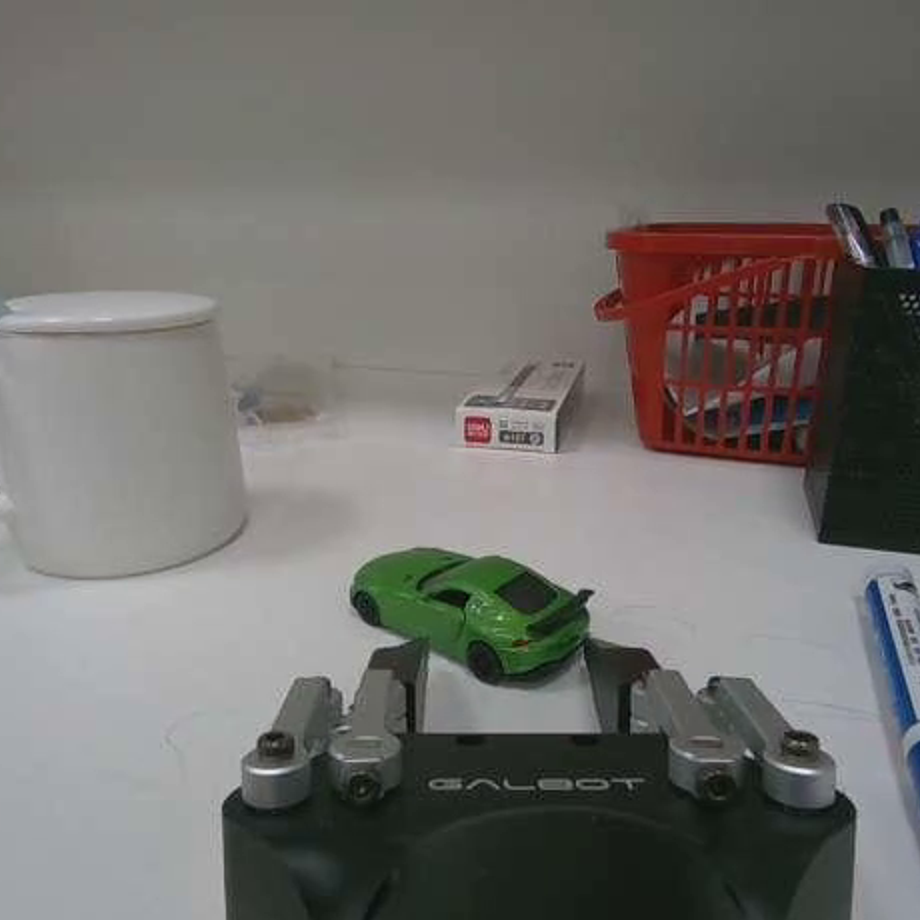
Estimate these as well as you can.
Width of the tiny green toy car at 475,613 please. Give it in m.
0.035 m
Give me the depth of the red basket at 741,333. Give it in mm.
384 mm
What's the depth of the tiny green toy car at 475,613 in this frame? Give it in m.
0.228 m
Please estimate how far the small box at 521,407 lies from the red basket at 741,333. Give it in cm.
12.2 cm
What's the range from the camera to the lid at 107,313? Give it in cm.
27.0 cm
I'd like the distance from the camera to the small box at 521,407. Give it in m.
0.437 m
